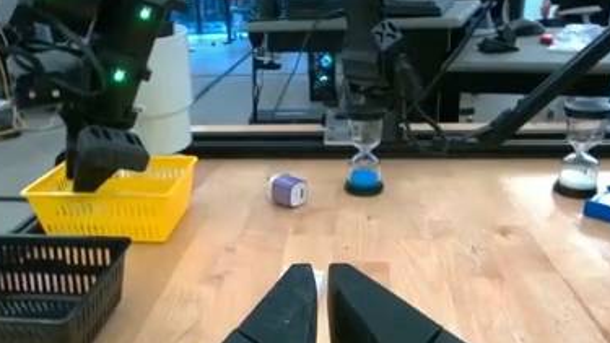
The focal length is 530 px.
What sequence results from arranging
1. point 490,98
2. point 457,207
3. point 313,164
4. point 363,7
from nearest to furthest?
point 457,207, point 363,7, point 313,164, point 490,98

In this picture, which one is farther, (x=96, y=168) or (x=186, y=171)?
(x=186, y=171)

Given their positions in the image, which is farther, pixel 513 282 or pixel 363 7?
pixel 363 7

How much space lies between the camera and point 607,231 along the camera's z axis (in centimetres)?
51.8

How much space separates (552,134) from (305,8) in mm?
628

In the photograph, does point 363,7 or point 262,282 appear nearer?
point 262,282

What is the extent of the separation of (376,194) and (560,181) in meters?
0.20

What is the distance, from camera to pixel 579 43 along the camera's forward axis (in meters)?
1.08

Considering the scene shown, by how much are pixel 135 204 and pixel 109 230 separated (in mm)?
44

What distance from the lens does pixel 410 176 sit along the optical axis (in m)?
0.66

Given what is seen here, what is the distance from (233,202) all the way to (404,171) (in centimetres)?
22.5

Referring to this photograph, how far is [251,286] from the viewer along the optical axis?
1.431 ft

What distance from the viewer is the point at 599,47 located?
66.0 cm

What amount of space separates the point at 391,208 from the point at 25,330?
0.38 meters

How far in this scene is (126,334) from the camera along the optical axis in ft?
1.24

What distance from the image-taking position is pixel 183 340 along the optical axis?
371 millimetres

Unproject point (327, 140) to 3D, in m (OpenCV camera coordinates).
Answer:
(0.030, -0.043, 0.746)

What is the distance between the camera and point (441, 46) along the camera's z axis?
1.03 m

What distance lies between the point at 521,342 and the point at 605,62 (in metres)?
0.68

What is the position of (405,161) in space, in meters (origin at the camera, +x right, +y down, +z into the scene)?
(0.133, -0.012, 0.713)

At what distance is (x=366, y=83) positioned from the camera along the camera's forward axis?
0.67 metres

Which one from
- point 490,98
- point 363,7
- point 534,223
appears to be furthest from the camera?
point 490,98

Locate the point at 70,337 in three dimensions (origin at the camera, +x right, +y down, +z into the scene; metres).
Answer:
(-0.150, 0.106, 0.323)
